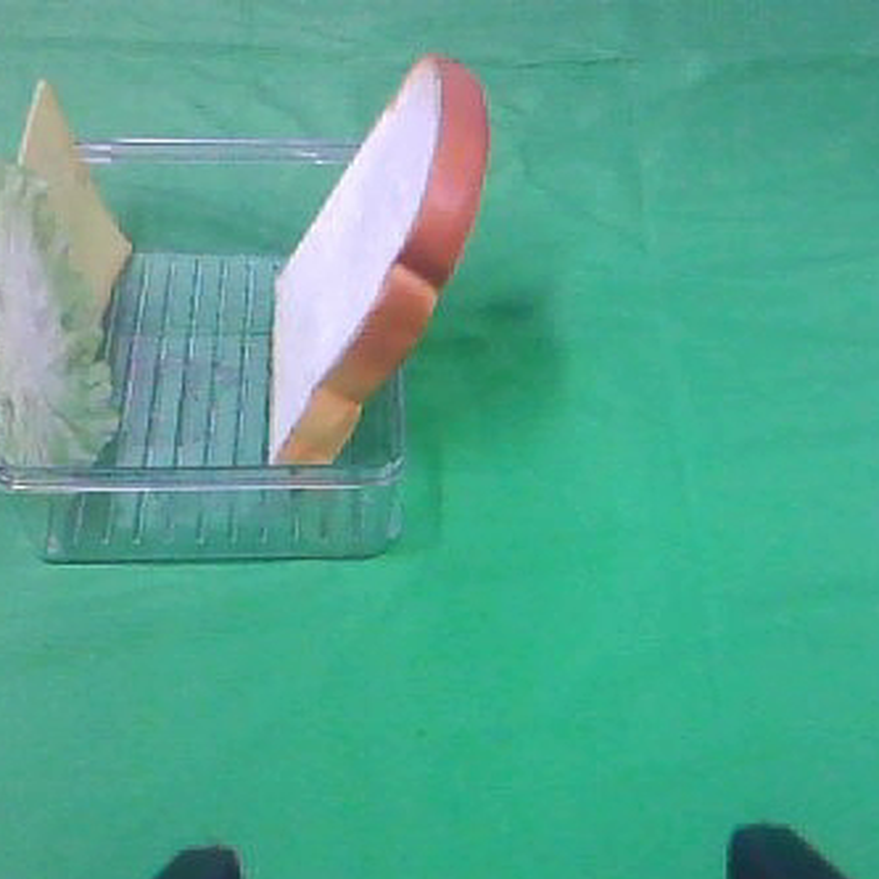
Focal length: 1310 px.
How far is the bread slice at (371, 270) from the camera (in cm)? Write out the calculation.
True size ~ 13.7 cm
Edges: (270, 430), (482, 96)
Size in the image = sqrt((482 - 270)**2 + (430 - 96)**2) = 396 px
Distance = focal length * true size / size in the image = 1310 * 13.7 / 396 = 45.3 cm
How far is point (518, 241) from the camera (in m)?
0.588
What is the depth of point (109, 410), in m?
0.496
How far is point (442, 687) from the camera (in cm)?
42.8
